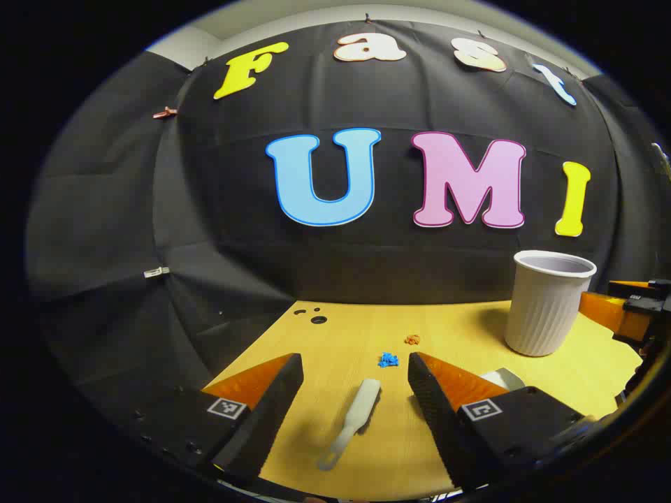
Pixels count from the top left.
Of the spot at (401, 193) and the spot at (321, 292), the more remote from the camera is the spot at (321, 292).
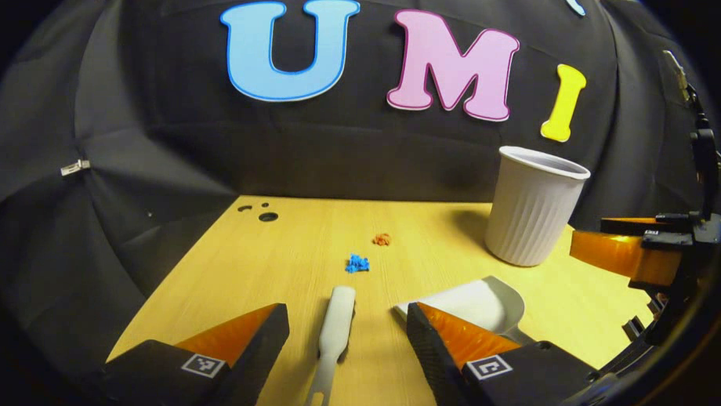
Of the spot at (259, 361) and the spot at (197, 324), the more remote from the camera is the spot at (197, 324).
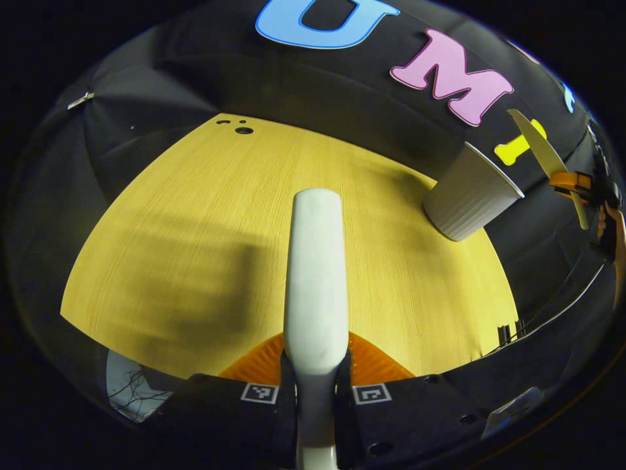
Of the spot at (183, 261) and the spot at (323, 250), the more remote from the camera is the spot at (183, 261).
